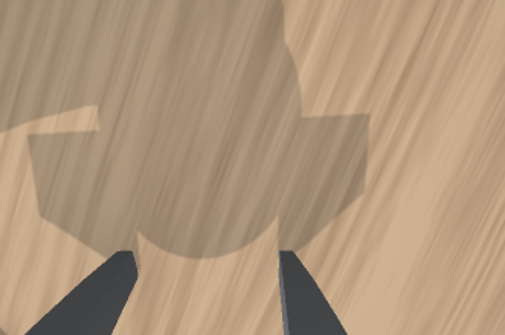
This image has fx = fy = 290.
Input: Seen from my wrist camera, is pixel (x=48, y=92) above or below my line, and how far? No need to be exact. Spell it out.
Output: Sixty-two millimetres up
Input: How much up or down, in tool terms, separates the jaws' aim from pixel (x=459, y=67)? No need to be exact. Spell it out.
Output: Sixty-nine millimetres up
Input: How far back from the lens is pixel (x=459, y=67)? No need to be exact. Spell it out.
Output: One hundred eighteen millimetres
Input: From the wrist camera, does pixel (x=48, y=92) show up left or right of the gripper?
Output: Left
Input: For alignment with pixel (x=459, y=67), what lateral step should the arm take? No need to be exact. Spell it out.
Output: One hundred two millimetres to the right
Input: By how much should the gripper move forward to bring its tips level with pixel (x=48, y=92)? No need to be exact. Spell it out.
Output: Twenty-three millimetres
